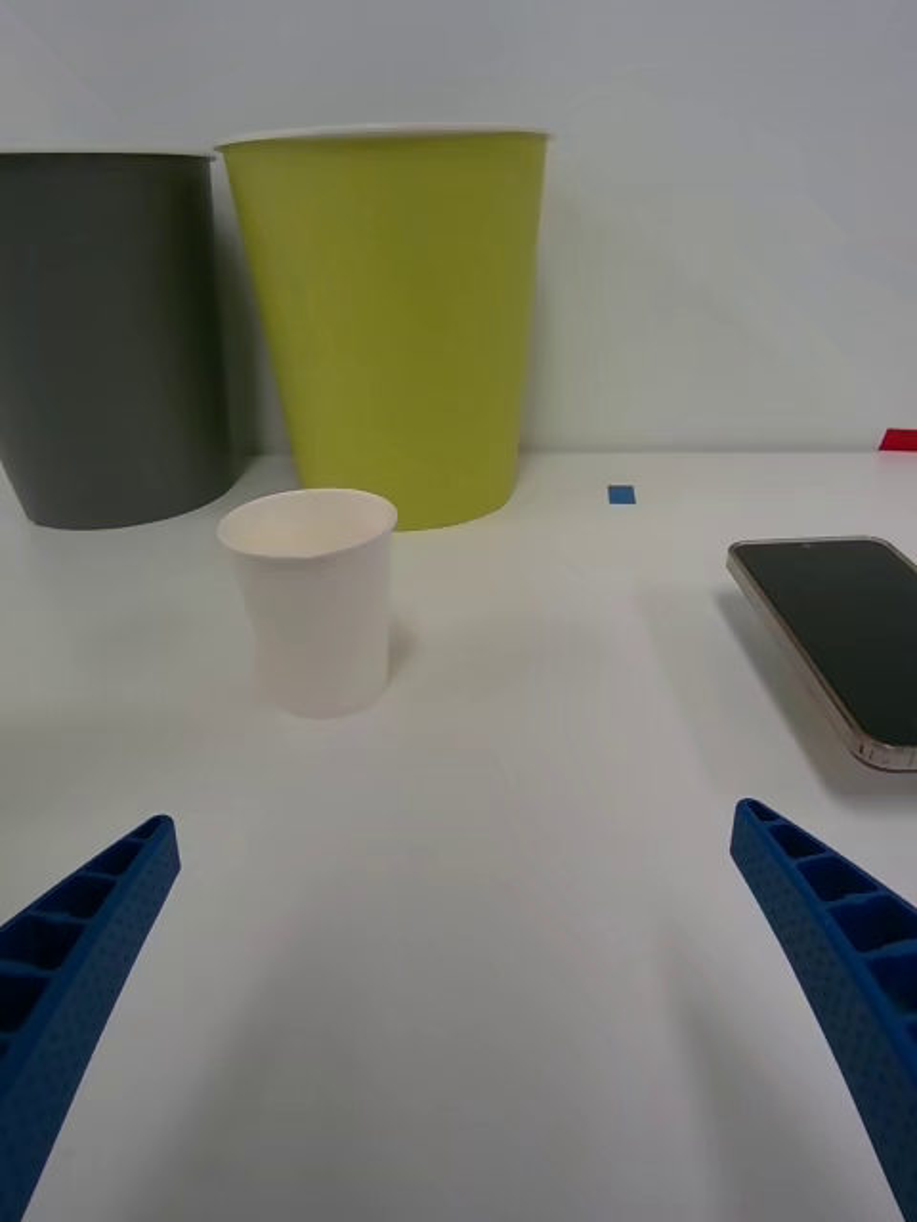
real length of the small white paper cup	0.100 meters
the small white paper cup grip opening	0.060 meters
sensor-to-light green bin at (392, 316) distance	0.430 meters
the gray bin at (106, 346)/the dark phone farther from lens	the gray bin
